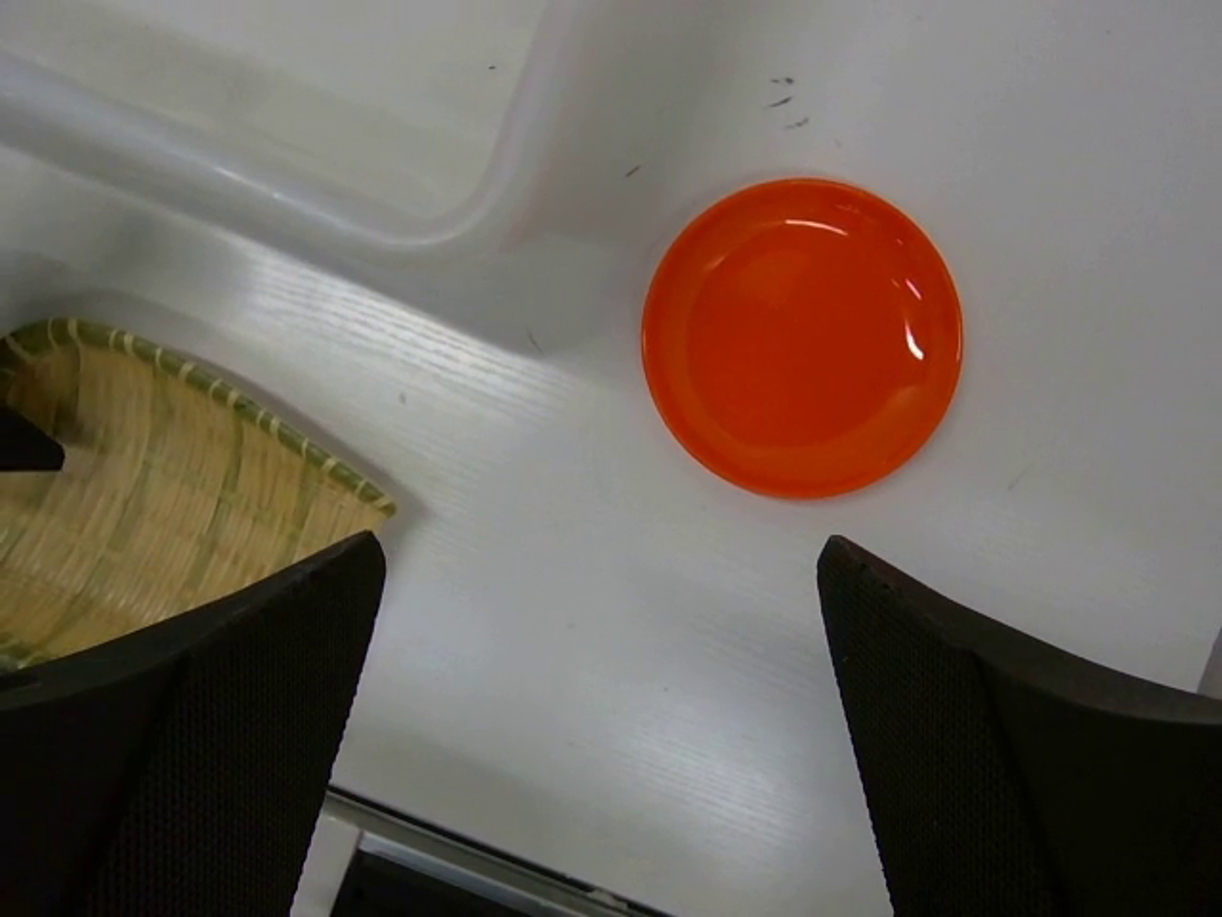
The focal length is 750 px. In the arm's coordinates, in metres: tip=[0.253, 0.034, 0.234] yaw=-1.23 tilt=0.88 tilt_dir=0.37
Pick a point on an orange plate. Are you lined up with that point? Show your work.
Orange plate: pixel (802, 335)
Spot straight below the gripper: (633, 498)
Offset right in the picture ~ 0.082 m
Offset up in the picture ~ 0.080 m
Picture right, in the arm's axes = (cos(yaw), sin(yaw)) = (cos(-1.23), sin(-1.23)) = (0.334, -0.942)
Picture up, in the arm's axes = (-sin(yaw), cos(yaw)) = (0.942, 0.334)
Move = offset right * picture right + offset up * picture up = 0.082 * (0.334, -0.942) + 0.080 * (0.942, 0.334) = (0.103, -0.051) m
Goal = tip + move = (0.253, 0.034) + (0.103, -0.051) = (0.356, -0.017) m
Distance to move = sqrt(0.103**2 + (-0.051)**2) = 0.115 m
Lined up (within 0.02 m)? 0.115 >= 0.02, so no
